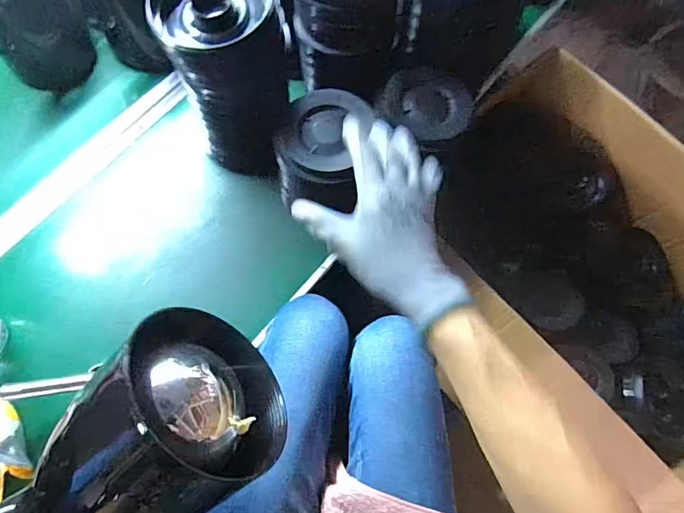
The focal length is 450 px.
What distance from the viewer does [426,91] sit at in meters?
0.569

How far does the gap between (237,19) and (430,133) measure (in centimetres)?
24.7

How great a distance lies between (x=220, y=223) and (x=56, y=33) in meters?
0.363

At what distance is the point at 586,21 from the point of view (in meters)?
1.278

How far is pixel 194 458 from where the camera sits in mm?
305

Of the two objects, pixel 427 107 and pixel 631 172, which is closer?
pixel 427 107

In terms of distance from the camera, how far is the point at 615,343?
2.816ft

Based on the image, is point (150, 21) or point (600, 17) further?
point (600, 17)

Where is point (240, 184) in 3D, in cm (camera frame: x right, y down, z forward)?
(-14.5, -10.1, 63.1)

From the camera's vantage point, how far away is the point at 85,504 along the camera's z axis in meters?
0.312

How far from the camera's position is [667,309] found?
87.6 cm

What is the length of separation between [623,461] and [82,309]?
0.730 m

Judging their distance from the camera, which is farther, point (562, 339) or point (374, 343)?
point (562, 339)

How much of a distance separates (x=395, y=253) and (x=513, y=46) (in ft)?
1.843

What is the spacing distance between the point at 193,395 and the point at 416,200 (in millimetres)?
247

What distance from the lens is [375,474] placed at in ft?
1.577

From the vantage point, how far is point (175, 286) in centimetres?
58.9

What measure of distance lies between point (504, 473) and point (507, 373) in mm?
78

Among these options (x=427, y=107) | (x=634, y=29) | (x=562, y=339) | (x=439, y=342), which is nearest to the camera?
(x=439, y=342)

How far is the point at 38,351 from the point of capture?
1.756 feet

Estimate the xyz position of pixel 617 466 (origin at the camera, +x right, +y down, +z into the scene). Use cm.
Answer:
(36.3, 27.8, 62.3)

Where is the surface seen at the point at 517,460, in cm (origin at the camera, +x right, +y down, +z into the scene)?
(12.6, 14.8, 33.7)

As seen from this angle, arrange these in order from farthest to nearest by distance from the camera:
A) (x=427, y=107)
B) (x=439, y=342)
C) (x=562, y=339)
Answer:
1. (x=562, y=339)
2. (x=427, y=107)
3. (x=439, y=342)
